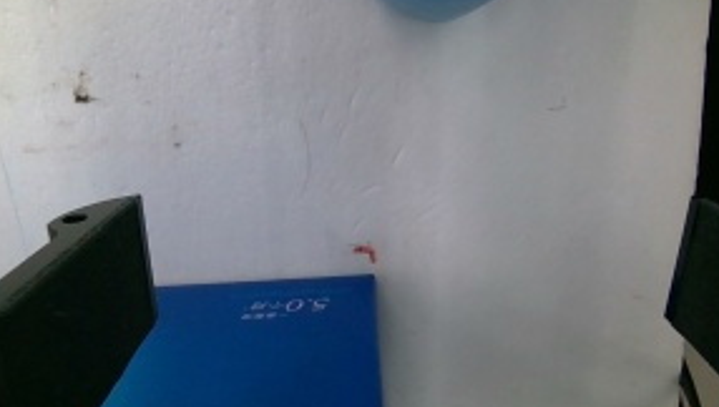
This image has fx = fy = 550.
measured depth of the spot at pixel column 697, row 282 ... 3.6 inches
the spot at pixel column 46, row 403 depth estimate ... 2.7 inches
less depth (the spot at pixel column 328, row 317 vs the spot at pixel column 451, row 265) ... the spot at pixel column 328, row 317
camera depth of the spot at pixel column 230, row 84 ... 8.8 inches
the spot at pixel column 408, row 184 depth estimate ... 9.2 inches
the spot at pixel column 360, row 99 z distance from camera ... 8.8 inches
